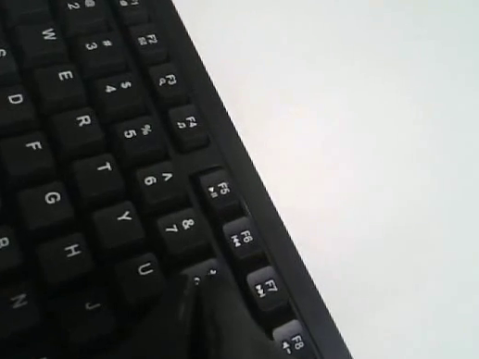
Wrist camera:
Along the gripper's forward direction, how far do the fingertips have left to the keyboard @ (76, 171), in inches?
about 2 in

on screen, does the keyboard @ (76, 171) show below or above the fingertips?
above

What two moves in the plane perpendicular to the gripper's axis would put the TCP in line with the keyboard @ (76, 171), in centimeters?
4 cm to the left, then 3 cm up

